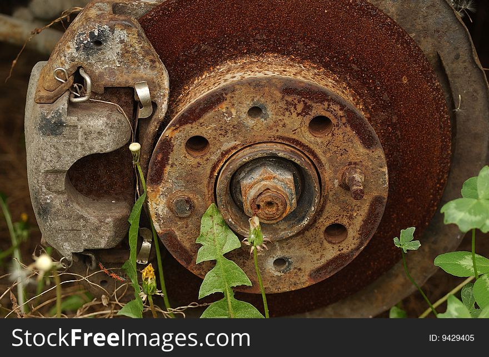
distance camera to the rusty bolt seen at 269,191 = 0.539 m
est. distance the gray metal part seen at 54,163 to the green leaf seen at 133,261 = 0.079 m
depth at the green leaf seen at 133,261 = 0.577 m
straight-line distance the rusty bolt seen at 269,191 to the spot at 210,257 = 0.060 m
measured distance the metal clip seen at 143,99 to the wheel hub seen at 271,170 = 0.090 m
